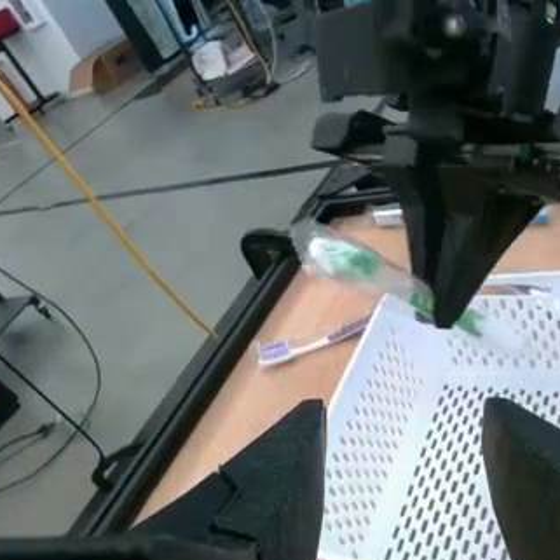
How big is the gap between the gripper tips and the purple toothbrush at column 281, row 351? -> Around 386 millimetres.
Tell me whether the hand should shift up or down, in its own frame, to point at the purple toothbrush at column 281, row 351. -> Down.
